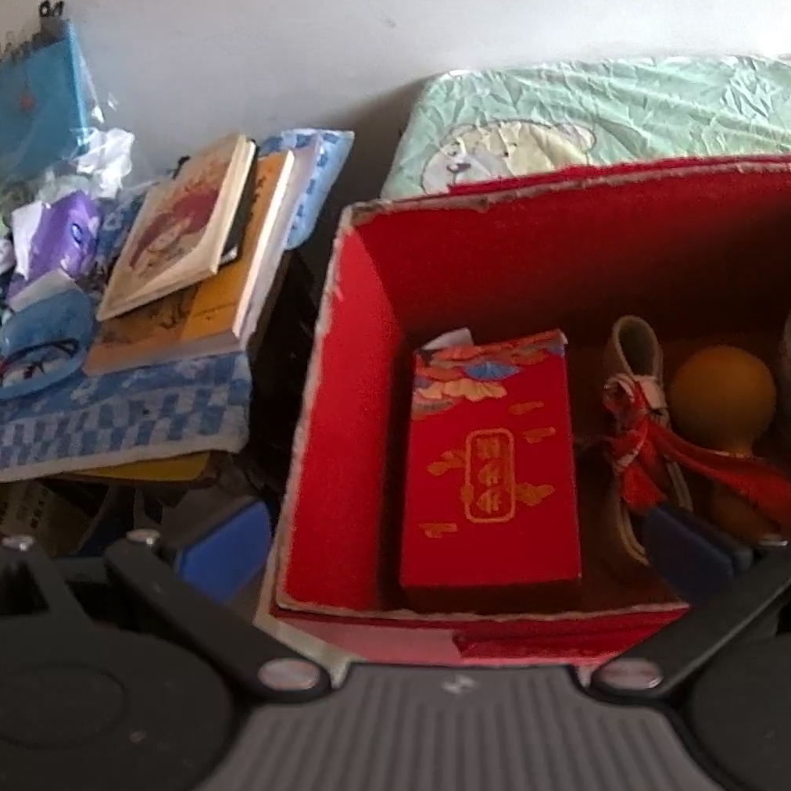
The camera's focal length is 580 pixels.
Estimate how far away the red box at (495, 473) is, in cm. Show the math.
Actual span ≈ 8.0 cm
Endpoints: (407, 480), (574, 468)
Span in pixels = √((574 − 407)² + (480 − 468)²) = 167 px
Depth = focal length × actual span ÷ span in pixels = 580 × 8.0 ÷ 167 = 27.8 cm
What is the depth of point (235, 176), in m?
0.524
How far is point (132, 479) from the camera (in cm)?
40.1
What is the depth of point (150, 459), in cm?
40.1
